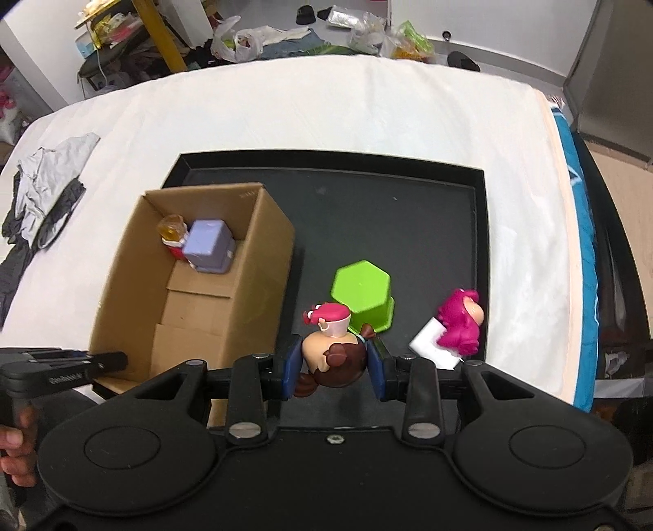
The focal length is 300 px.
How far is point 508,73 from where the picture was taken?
108.0cm

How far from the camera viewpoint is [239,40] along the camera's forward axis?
1.098 metres

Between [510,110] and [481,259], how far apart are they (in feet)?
0.945

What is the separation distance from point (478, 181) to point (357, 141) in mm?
173

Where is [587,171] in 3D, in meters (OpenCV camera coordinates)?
(0.398, -0.154, 0.340)

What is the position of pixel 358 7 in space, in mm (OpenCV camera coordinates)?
(144, -1679, 1411)

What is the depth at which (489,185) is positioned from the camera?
342mm

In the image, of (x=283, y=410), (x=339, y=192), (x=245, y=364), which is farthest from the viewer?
(x=339, y=192)

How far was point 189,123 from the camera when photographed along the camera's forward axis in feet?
1.516

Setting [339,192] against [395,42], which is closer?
[339,192]

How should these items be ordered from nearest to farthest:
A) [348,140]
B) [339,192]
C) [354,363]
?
1. [354,363]
2. [339,192]
3. [348,140]

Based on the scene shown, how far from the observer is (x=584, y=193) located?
0.326 metres

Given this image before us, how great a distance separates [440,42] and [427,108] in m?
1.117

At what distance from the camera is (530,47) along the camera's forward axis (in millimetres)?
928

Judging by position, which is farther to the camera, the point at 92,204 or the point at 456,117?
the point at 92,204

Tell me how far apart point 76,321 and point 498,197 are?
635 mm

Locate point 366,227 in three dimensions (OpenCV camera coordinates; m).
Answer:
(0.034, -0.047, 0.341)

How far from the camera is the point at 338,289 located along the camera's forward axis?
264 mm

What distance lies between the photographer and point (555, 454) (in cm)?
4.0

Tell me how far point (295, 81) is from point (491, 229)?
405 millimetres

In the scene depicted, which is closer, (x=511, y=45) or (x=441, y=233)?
(x=441, y=233)

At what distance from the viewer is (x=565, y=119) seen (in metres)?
0.369

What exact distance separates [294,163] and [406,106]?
198mm
